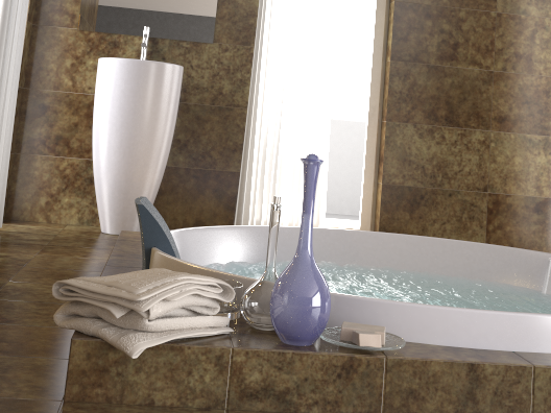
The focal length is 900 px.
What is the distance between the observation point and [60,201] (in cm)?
512

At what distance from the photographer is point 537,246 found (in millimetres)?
5464

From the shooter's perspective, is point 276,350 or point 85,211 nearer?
point 276,350

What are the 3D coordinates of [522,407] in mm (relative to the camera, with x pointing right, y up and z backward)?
(539, -423, -2126)

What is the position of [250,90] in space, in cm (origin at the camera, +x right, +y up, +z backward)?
(-14, 65, -515)

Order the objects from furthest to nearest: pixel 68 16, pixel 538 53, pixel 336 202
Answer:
pixel 336 202 > pixel 538 53 > pixel 68 16

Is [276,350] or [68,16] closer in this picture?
[276,350]

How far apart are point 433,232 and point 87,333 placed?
11.8 feet

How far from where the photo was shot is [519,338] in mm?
2247

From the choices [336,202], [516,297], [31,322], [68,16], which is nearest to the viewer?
[31,322]

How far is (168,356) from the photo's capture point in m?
2.03

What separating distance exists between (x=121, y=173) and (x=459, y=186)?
197 cm

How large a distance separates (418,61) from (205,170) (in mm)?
1402

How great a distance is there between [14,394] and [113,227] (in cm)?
285

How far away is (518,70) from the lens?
5.37 m

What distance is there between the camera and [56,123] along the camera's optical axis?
5.09 metres

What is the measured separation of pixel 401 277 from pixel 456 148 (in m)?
1.95

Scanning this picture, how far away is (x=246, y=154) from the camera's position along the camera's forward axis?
5.17 meters

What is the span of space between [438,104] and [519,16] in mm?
746

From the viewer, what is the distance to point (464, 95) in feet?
17.5

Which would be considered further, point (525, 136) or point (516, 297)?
point (525, 136)

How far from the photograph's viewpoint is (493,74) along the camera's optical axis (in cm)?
535

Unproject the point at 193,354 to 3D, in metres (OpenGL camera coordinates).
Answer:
(-0.17, -0.30, -2.03)
